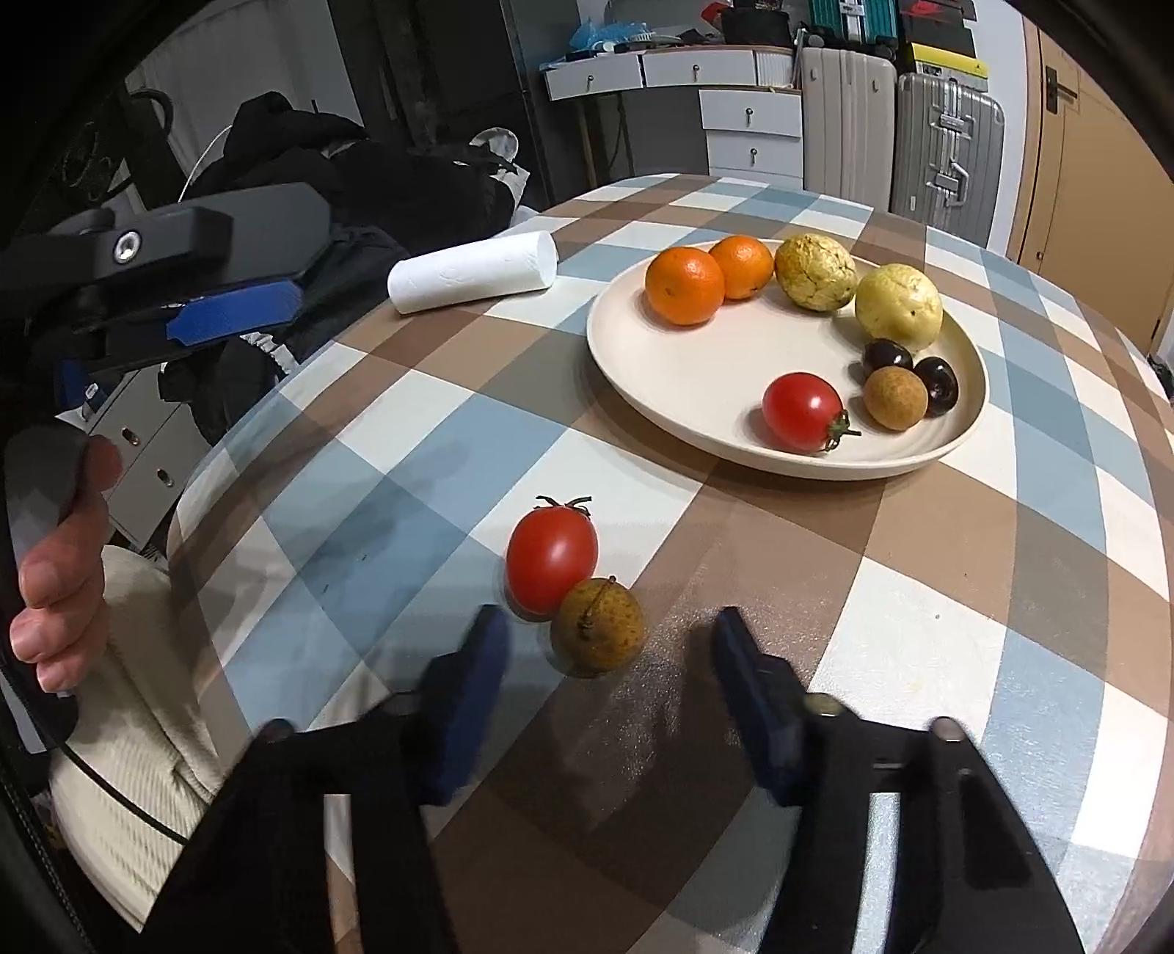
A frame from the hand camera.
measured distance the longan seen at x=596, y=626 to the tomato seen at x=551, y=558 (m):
0.026
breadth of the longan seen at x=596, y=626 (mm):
26
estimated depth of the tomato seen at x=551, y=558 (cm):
13.5
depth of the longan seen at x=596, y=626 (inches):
4.7
